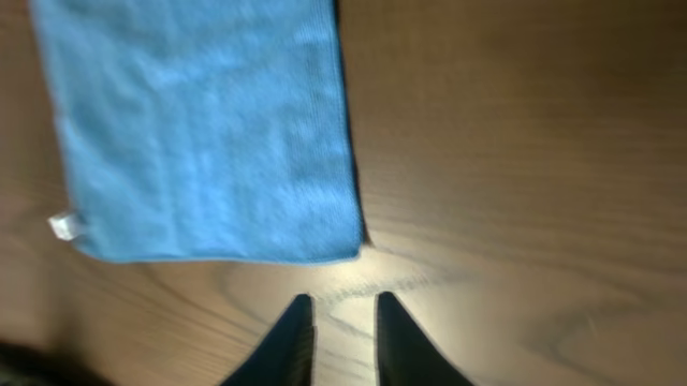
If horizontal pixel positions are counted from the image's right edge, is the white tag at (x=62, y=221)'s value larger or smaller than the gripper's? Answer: larger
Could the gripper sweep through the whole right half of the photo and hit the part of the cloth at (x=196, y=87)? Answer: no
